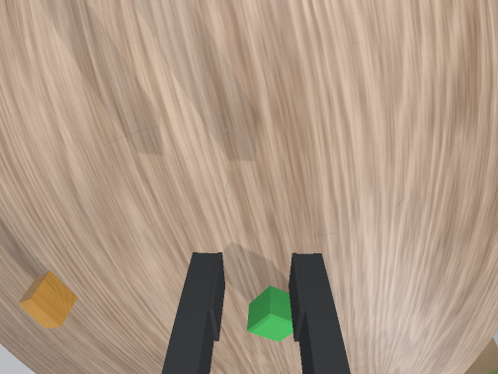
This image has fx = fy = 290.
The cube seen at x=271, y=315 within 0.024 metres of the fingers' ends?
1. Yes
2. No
2
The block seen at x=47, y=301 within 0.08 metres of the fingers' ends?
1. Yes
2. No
2
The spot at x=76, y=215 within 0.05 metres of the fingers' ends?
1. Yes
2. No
2
